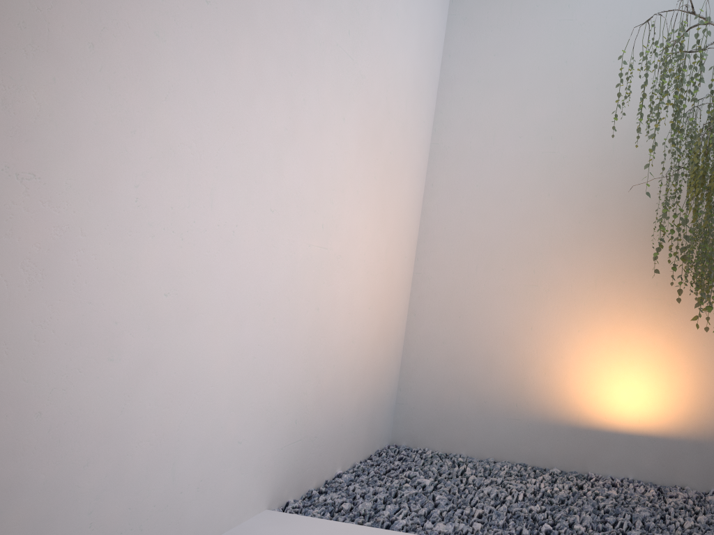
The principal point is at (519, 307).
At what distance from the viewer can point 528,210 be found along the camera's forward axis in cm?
384

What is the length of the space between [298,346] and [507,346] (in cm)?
157

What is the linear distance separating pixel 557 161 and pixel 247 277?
2.26 metres

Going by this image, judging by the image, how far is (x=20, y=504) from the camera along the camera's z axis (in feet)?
4.46

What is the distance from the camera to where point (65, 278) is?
1.40 m

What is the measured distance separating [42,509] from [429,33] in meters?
3.17

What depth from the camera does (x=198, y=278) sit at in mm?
1858

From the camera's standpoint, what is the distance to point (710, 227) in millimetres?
2853

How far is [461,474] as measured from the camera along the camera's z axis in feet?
11.3

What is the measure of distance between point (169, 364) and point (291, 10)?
135cm

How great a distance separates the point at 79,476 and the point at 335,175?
1.58 m

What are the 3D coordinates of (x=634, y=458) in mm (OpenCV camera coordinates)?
(731, 954, 3703)

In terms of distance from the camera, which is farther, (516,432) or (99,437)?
(516,432)

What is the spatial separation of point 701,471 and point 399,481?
1845 millimetres

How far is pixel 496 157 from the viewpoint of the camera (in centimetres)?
388

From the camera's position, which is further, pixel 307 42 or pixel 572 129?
pixel 572 129

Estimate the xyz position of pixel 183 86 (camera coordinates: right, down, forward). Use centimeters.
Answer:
(-99, -64, 169)

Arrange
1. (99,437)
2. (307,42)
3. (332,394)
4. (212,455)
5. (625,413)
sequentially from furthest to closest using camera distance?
(625,413)
(332,394)
(307,42)
(212,455)
(99,437)

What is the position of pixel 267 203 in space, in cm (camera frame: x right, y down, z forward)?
(-95, -38, 218)

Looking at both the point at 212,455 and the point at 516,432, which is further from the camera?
the point at 516,432

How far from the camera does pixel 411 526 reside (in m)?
2.55

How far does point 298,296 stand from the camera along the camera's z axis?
8.16ft

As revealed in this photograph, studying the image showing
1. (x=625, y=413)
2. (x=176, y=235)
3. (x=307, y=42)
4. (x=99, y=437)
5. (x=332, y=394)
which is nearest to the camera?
(x=99, y=437)
